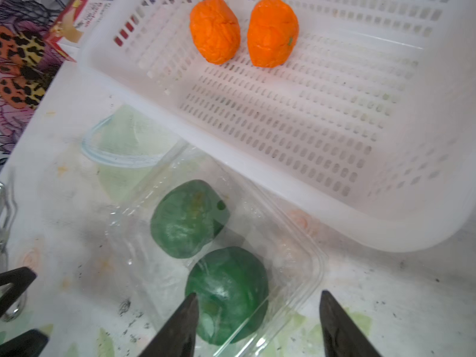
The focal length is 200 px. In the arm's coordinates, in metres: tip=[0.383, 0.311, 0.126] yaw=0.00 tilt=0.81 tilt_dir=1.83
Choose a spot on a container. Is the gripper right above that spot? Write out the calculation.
Container: at (261, 231)
Going straight down, the gripper lands at: (288, 276)
Error right in the image ~ -0.028 m
Error up in the image ~ 0.043 m
Image right, in the arm's axes = (cos(yaw), sin(yaw)) = (cos(0.00), sin(0.00)) = (1.000, 0.000)
Image up, in the arm's axes = (-sin(yaw), cos(yaw)) = (0.000, 1.000)
Move = error right * image right + error up * image up = -0.028 * (1.000, 0.000) + 0.043 * (0.000, 1.000) = (-0.028, 0.043) m
New position = tip + move = (0.383, 0.311) + (-0.028, 0.043) = (0.355, 0.354) m
Length of the move = sqrt((-0.028)**2 + 0.043**2) = 0.051 m
Lined up (within 0.02 m)? 0.051 >= 0.02, so no
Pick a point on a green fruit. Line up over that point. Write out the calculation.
Green fruit: at (228, 279)
Going straight down, the gripper lands at: (288, 276)
Error right in the image ~ -0.043 m
Error up in the image ~ 0.001 m
Image right, in the arm's axes = (cos(yaw), sin(yaw)) = (cos(0.00), sin(0.00)) = (1.000, 0.000)
Image up, in the arm's axes = (-sin(yaw), cos(yaw)) = (0.000, 1.000)
Move = error right * image right + error up * image up = -0.043 * (1.000, 0.000) + 0.001 * (0.000, 1.000) = (-0.043, 0.001) m
New position = tip + move = (0.383, 0.311) + (-0.043, 0.001) = (0.340, 0.312) m
Length of the move = sqrt((-0.043)**2 + 0.001**2) = 0.043 m
Lined up to begin with (within 0.02 m)? 0.043 >= 0.02, so no
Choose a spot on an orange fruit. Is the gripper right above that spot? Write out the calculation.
Orange fruit: at (214, 25)
Going straight down, the gripper lands at: (288, 276)
Error right in the image ~ -0.078 m
Error up in the image ~ 0.281 m
Image right, in the arm's axes = (cos(yaw), sin(yaw)) = (cos(0.00), sin(0.00)) = (1.000, 0.000)
Image up, in the arm's axes = (-sin(yaw), cos(yaw)) = (0.000, 1.000)
Move = error right * image right + error up * image up = -0.078 * (1.000, 0.000) + 0.281 * (0.000, 1.000) = (-0.078, 0.281) m
New position = tip + move = (0.383, 0.311) + (-0.078, 0.281) = (0.305, 0.592) m
Length of the move = sqrt((-0.078)**2 + 0.281**2) = 0.292 m
Lined up (within 0.02 m)? 0.292 >= 0.02, so no
